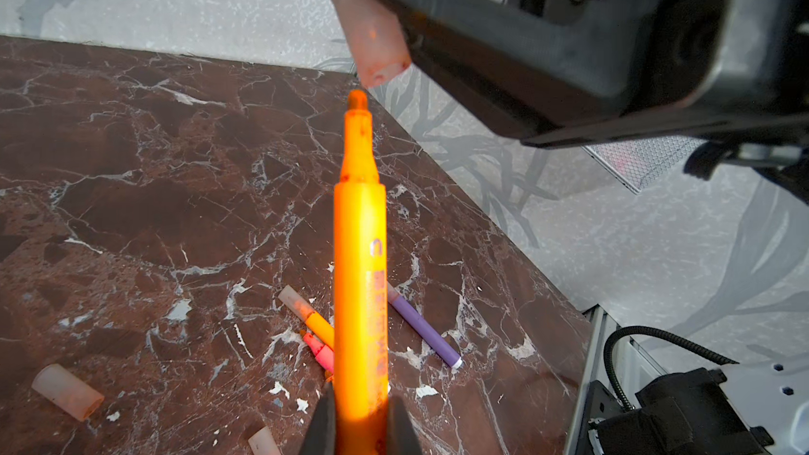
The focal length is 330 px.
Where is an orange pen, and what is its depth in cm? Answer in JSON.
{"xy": [360, 208], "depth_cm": 8.6}
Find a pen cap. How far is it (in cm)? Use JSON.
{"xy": [369, 23], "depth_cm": 8.8}
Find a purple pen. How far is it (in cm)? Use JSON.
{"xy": [453, 359], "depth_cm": 36.1}
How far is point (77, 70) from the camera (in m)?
0.377
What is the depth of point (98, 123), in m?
0.346
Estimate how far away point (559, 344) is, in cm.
49.5
